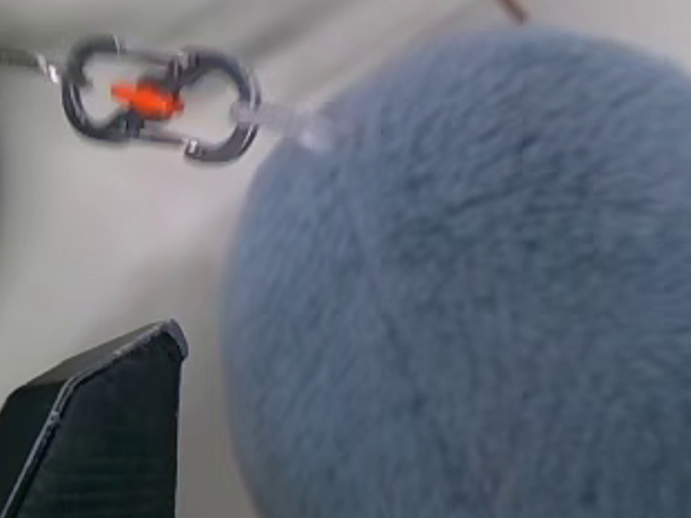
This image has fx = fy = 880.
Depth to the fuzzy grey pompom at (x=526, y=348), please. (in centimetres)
approximately 8.4 centimetres
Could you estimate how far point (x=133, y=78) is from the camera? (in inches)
approximately 5.6 inches
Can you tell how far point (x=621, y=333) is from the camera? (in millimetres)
approximately 84 millimetres
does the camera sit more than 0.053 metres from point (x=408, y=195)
yes
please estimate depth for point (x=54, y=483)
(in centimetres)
approximately 7.1 centimetres
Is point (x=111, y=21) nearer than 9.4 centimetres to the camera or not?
no
